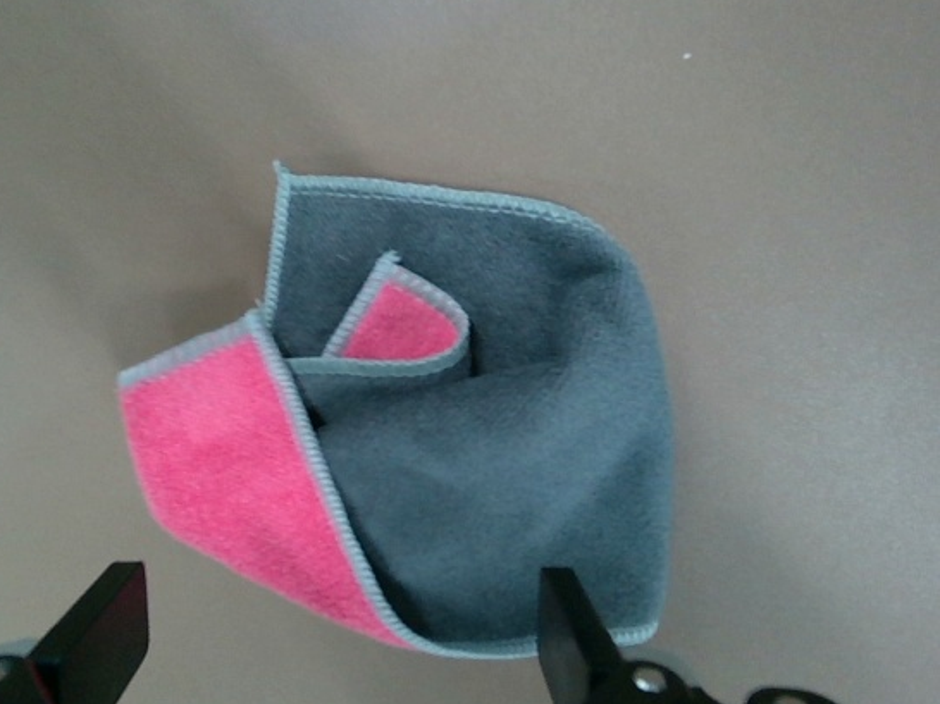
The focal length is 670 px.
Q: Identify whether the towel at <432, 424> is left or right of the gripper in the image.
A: It's right for the towel at <432, 424>.
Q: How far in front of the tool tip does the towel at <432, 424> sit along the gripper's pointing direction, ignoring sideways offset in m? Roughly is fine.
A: About 0.05 meters.
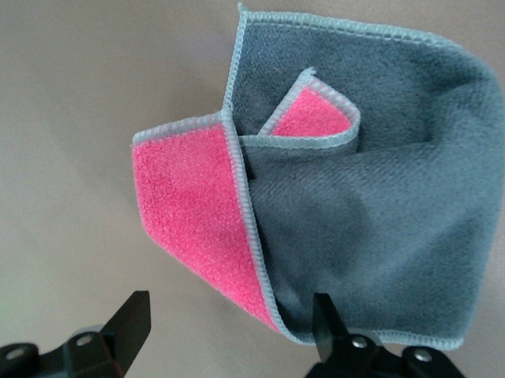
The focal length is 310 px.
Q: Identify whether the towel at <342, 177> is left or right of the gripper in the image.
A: It's right for the towel at <342, 177>.
